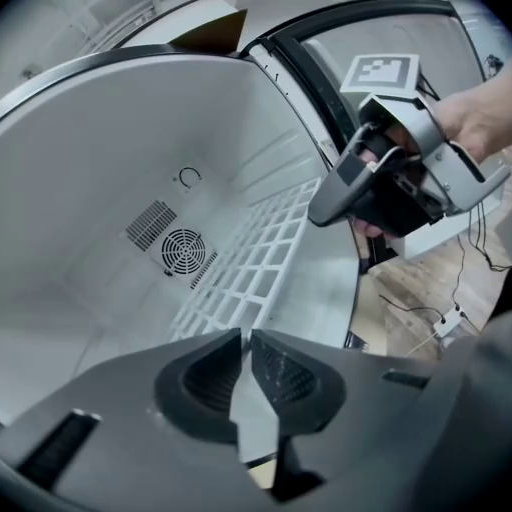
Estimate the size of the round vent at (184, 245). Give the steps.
Actual size ≈ 8.2 cm
Edges: (184, 229), (184, 274)
Apparent size = 274 − 229 = 45 px
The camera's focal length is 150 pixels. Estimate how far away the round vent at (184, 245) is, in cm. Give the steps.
Depth = focal length × actual size ÷ apparent size = 150 × 8.2 ÷ 45 = 27.3 cm
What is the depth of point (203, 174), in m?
0.29
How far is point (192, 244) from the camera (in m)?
0.27
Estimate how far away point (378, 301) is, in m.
0.26
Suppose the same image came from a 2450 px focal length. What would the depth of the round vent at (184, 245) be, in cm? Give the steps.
Depth = focal length × actual size ÷ apparent size = 2450 × 8.2 ÷ 45 = 446.4 cm
